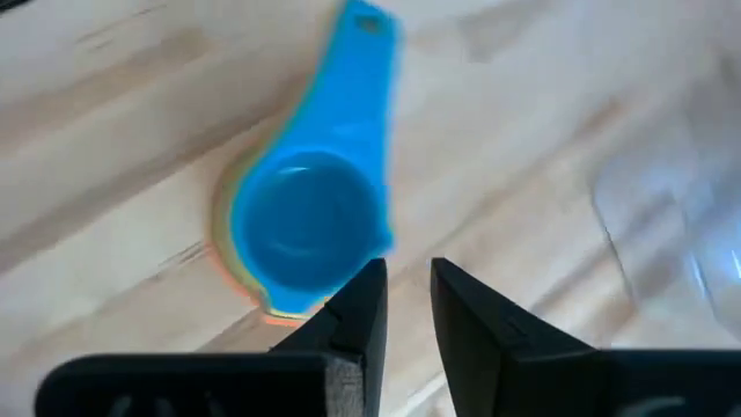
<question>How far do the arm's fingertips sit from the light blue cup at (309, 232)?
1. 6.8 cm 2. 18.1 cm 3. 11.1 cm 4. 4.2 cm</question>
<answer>1</answer>
